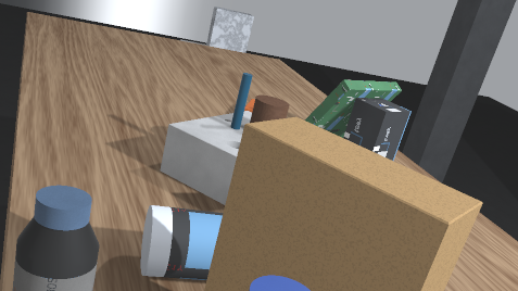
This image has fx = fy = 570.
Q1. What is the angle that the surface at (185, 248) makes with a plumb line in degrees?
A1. 24°

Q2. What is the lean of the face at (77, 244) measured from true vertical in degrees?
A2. 27°

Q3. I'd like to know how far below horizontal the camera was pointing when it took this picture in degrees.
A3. 19°

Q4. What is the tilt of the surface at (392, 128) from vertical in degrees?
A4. 0°

